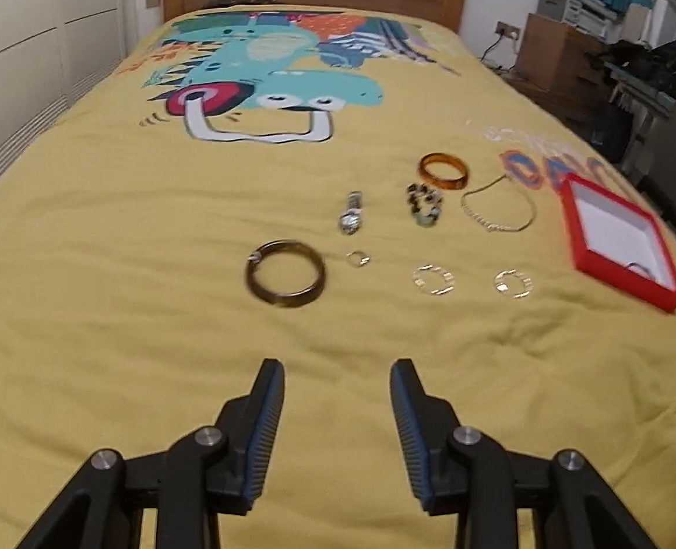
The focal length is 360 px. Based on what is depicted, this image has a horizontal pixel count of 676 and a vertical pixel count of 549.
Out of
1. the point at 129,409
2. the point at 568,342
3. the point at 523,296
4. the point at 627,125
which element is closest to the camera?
the point at 129,409

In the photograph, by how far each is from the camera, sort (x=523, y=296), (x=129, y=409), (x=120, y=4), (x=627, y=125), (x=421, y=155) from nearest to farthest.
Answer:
(x=129, y=409), (x=523, y=296), (x=421, y=155), (x=120, y=4), (x=627, y=125)

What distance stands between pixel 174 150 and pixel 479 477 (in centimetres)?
54.8

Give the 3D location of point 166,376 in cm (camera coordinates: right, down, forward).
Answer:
(-13.7, 8.1, 25.4)

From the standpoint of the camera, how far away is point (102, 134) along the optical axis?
0.530m

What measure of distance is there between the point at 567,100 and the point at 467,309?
191.2 cm

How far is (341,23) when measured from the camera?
118.9 centimetres

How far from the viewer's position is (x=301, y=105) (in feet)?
1.946

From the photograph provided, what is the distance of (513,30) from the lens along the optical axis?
1559mm

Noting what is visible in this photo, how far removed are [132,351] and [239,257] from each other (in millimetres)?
137

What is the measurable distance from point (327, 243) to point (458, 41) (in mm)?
1469

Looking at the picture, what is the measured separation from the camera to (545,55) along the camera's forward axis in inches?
56.55

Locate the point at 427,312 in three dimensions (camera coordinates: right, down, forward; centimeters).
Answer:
(8.1, 3.4, 31.8)

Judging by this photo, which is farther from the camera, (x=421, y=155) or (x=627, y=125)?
(x=627, y=125)

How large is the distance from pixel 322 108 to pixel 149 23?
166.3cm

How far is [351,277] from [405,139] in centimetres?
30.7

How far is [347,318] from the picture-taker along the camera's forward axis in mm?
311

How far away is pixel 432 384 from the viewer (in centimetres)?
27.3

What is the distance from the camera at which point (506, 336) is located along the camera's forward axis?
0.995 ft

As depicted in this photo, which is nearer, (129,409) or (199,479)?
(199,479)

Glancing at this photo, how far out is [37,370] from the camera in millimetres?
231

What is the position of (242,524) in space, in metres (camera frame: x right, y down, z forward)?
(-0.062, 0.161, 0.184)

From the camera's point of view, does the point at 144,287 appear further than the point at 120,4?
No
